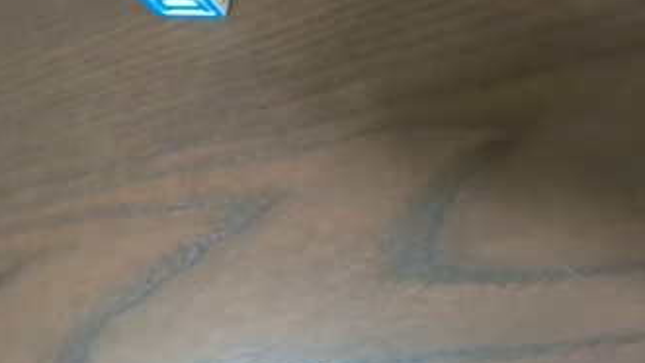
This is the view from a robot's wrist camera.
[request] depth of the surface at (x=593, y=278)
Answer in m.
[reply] Roughly 0.211 m from the viewpoint.
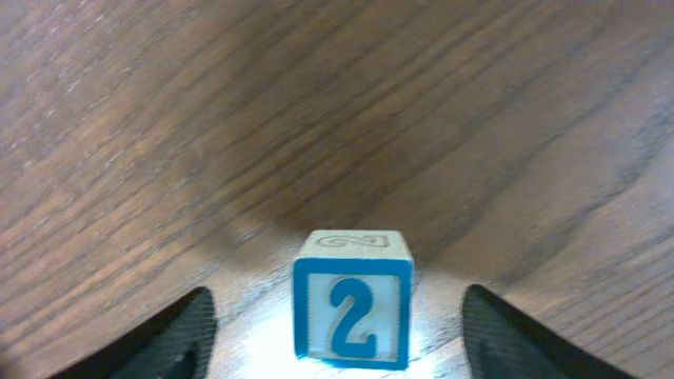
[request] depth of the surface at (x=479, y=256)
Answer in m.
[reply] Roughly 0.112 m from the viewpoint.
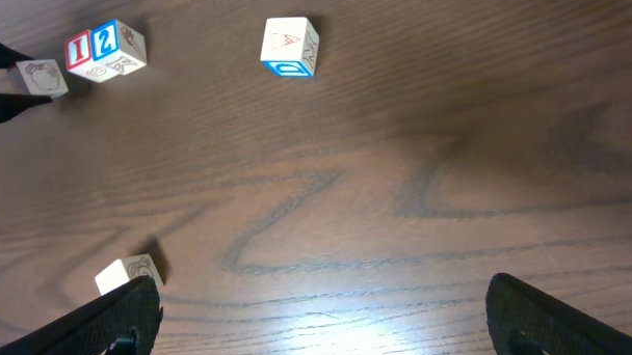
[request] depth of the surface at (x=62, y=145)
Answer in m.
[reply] Roughly 0.325 m from the viewpoint.
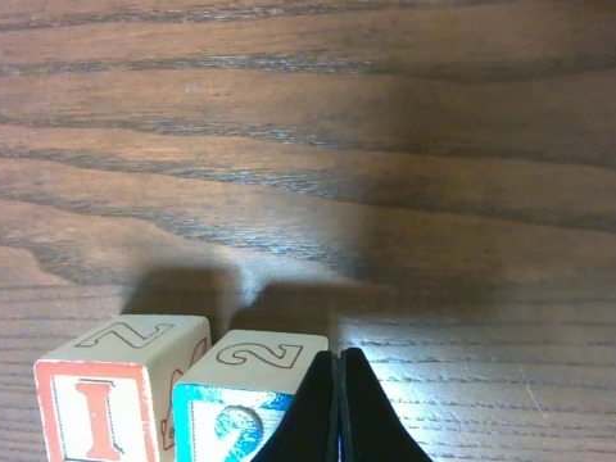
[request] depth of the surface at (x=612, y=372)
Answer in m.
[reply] Roughly 0.100 m from the viewpoint.
